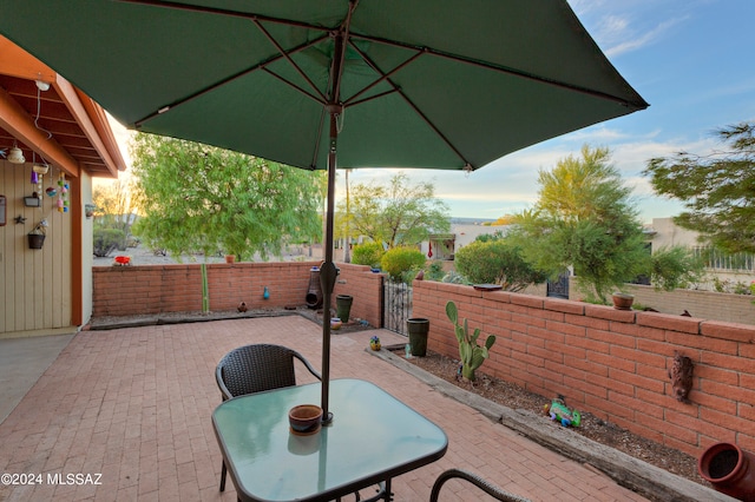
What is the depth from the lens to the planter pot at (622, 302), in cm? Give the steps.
Edge pixels: (612, 300), (633, 300)
Real size parallel to the image plane ≈ 16.4 cm
Size in pixels = 633 - 612 = 21 px
Focal length ≈ 370 px
Distance = focal length · real size / size in pixels = 370 · 16.4 / 21 = 289.0 cm
